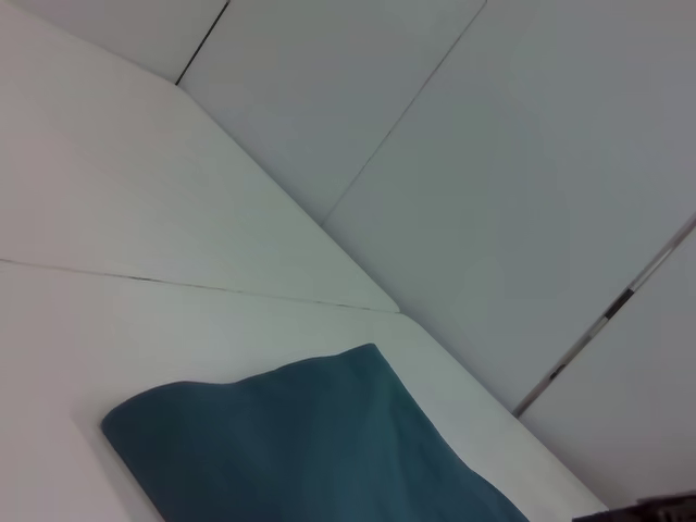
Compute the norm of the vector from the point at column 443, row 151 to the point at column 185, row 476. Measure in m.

~0.656 meters

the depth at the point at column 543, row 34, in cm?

The point at column 543, row 34 sits about 83.4 centimeters away.

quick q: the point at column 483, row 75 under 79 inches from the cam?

yes

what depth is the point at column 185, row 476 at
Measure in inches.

The camera is 13.0 inches from the point at column 185, row 476.

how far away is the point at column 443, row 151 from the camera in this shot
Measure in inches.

Looks like 35.2 inches.

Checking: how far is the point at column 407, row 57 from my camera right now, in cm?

Estimated at 92.9 centimeters.

